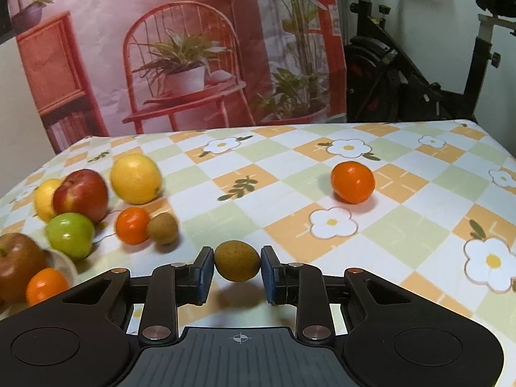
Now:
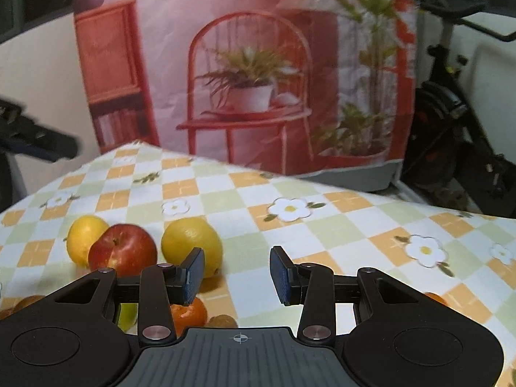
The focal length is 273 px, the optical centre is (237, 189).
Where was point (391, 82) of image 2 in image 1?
[318, 43]
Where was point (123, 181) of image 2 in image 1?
[78, 164]
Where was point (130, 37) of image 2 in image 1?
[69, 46]
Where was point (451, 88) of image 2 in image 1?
[379, 38]
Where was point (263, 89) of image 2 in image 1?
[196, 70]
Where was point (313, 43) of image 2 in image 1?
[236, 20]
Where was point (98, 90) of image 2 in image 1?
[46, 100]
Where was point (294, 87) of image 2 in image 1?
[225, 63]
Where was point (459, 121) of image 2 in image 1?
[392, 65]
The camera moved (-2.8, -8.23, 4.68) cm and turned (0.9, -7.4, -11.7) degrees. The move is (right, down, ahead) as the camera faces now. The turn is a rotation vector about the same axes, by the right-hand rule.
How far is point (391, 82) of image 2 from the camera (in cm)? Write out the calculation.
In image 1: (318, 43)
Lens distortion: too large to triangulate
Depth ≈ 89.7 cm
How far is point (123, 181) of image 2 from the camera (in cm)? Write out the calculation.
In image 1: (78, 164)
Lens distortion: too large to triangulate
Depth ≈ 46.0 cm
